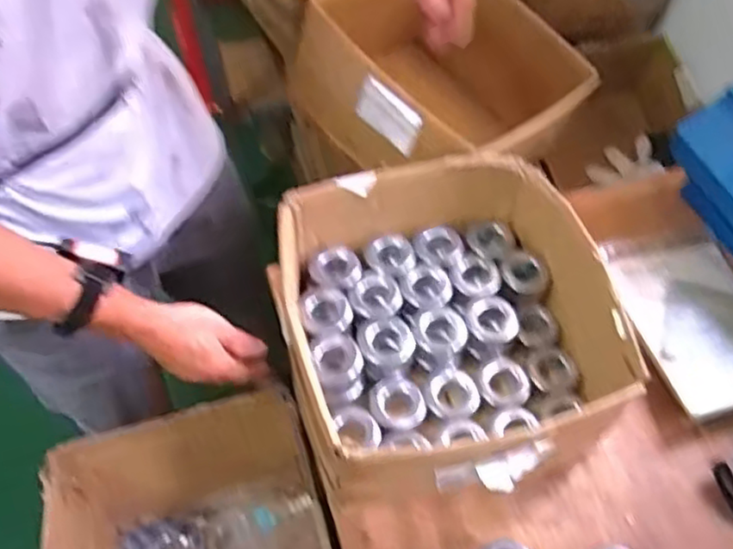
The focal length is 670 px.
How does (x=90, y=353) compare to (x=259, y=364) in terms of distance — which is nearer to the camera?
(x=259, y=364)

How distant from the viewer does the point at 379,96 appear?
32.77 inches

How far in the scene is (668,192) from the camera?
1.015 meters

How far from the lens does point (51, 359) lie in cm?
87.9

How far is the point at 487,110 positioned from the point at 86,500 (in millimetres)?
901

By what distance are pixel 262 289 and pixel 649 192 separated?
1.991 feet

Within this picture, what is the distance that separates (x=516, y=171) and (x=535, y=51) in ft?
1.503

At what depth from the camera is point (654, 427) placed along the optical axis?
2.552 ft

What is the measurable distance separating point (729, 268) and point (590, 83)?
32.0 cm

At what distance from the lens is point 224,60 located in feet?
5.688

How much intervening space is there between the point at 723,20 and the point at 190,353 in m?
1.033

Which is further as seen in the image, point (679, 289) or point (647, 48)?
point (647, 48)

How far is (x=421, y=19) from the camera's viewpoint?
2.345 ft

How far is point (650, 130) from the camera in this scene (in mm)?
1240

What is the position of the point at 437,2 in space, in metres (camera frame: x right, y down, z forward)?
(0.072, -0.273, 0.674)

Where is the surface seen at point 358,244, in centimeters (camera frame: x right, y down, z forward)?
(-0.9, -3.8, 86.0)

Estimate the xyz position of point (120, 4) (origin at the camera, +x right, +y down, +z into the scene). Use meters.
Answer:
(-0.244, -0.268, 0.682)

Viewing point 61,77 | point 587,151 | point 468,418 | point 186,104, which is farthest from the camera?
point 587,151

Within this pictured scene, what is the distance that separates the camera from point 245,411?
809 millimetres

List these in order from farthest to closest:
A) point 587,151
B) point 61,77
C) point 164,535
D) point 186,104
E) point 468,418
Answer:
1. point 587,151
2. point 164,535
3. point 186,104
4. point 468,418
5. point 61,77

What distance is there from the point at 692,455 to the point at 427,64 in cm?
78.4

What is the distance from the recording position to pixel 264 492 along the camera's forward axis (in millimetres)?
1008

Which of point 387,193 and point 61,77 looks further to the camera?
point 387,193
